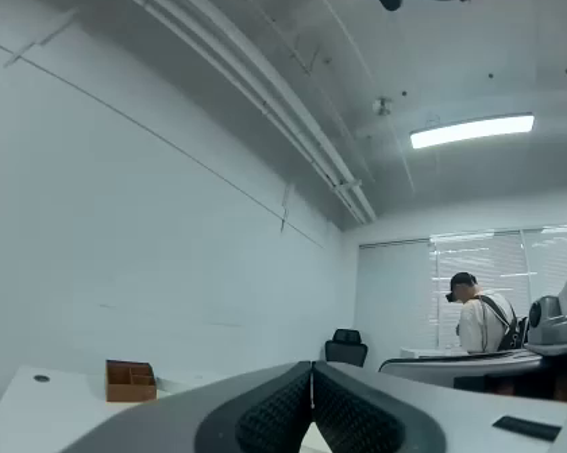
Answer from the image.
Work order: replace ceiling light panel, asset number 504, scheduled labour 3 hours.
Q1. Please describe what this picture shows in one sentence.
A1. The picture shows a white-walled room viewed from behind dark gripper fingers, with a brown compartmented box on a white surface, a black office chair, and a person in a white top and dark headgear near window blinds.

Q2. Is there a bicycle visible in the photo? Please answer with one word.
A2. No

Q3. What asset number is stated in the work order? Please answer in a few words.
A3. Asset number 504.

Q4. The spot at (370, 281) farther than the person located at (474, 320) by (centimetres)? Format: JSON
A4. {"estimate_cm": 173}

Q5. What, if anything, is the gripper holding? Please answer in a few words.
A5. Nothing visible.

